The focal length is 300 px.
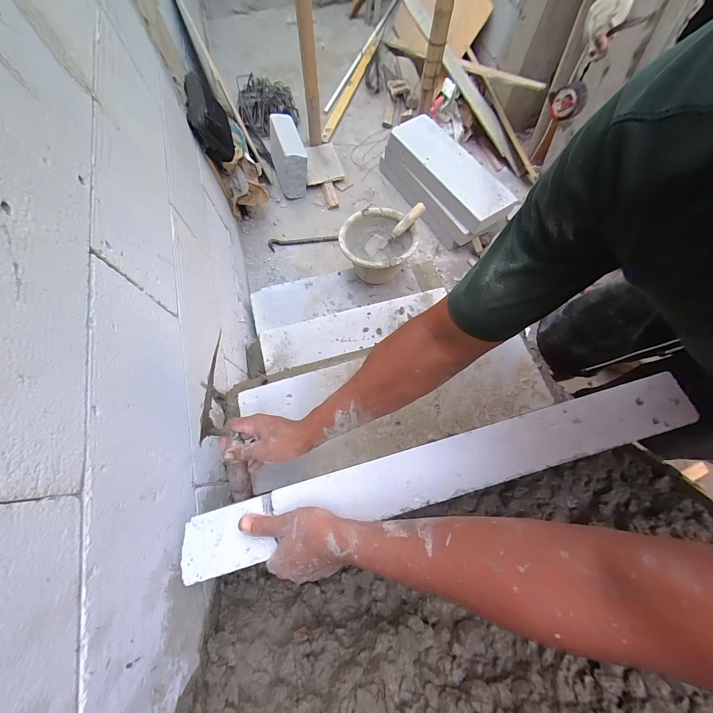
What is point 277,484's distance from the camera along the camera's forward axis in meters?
0.564

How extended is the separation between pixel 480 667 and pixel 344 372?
0.468 metres

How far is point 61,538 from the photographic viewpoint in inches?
10.47

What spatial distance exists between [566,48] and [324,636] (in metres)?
2.093

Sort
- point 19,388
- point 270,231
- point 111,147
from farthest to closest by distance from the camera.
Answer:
1. point 270,231
2. point 111,147
3. point 19,388

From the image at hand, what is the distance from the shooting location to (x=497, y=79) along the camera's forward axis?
146.7 centimetres

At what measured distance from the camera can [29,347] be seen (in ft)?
0.916

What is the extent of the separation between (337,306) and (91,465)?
0.875m

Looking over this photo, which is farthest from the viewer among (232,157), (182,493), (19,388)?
(232,157)

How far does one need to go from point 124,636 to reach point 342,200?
64.73 inches

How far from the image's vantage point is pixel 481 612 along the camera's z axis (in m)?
0.253

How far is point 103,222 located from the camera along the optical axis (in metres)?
0.434

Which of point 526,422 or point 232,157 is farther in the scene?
point 232,157

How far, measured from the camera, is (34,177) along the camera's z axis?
335 millimetres

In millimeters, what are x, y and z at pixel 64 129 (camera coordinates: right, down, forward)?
(-394, -306, 407)

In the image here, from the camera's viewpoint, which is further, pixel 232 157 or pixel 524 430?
pixel 232 157

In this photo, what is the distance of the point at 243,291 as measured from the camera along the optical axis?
1.147 meters

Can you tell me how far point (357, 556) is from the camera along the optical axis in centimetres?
31.0

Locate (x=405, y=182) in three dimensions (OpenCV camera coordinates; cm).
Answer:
(22.7, -80.5, 139.9)

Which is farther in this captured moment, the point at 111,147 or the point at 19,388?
the point at 111,147

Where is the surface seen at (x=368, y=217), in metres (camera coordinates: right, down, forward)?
(0.041, -0.485, 1.056)

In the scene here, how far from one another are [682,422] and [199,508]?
73.7 centimetres

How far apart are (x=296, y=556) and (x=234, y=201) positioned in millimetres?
1463
